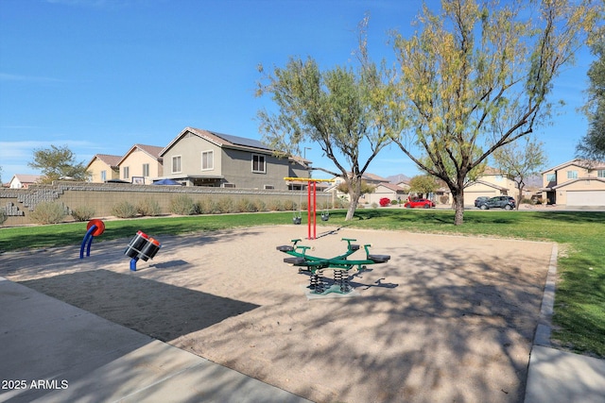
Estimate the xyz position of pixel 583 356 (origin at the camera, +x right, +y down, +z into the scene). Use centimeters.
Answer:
(270, 149, 352)

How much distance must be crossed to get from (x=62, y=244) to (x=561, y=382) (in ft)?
44.5

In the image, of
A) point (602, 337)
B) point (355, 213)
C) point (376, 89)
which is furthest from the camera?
point (355, 213)

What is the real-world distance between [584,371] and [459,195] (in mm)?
17872

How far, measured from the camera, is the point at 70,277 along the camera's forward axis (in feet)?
23.9

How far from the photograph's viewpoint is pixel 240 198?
35.3 metres

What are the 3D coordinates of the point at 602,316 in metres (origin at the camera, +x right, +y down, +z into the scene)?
(3.88, 1.49, 4.74)

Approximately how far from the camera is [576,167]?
66125 millimetres

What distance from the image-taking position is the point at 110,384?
3020 millimetres

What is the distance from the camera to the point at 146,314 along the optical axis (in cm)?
494

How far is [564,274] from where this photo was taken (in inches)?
294

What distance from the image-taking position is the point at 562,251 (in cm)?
1055

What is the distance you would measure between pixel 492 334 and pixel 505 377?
1.13 m

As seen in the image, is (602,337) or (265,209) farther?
(265,209)

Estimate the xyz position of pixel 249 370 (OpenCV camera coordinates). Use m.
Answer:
(-0.49, 1.56, 3.37)

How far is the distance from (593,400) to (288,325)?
298 cm

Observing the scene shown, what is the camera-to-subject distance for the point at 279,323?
15.2 ft

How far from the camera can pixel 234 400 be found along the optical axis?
2799 mm

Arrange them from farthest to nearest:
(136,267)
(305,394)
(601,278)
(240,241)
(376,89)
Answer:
(376,89), (240,241), (136,267), (601,278), (305,394)

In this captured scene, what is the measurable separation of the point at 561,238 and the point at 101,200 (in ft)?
89.9

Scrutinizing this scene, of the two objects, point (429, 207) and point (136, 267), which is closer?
point (136, 267)

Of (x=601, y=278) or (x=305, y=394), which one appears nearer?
(x=305, y=394)

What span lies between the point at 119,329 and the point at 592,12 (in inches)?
811
